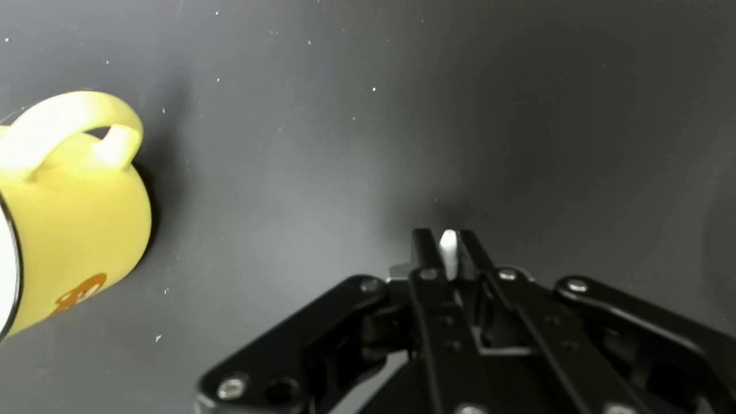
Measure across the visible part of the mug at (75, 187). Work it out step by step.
Actual size ≈ 9.2 cm
Endpoints: (75, 91), (75, 303)
Apparent size = 303 - 91 = 212 px
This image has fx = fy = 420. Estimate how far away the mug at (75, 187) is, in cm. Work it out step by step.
Depth = focal length × actual size / apparent size = 420 × 9.2 / 212 = 18.2 cm
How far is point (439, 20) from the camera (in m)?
0.201
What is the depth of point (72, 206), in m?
0.173
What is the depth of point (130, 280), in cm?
24.1
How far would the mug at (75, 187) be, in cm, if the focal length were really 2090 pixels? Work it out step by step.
Depth = focal length × actual size / apparent size = 2090 × 9.2 / 212 = 90.7 cm
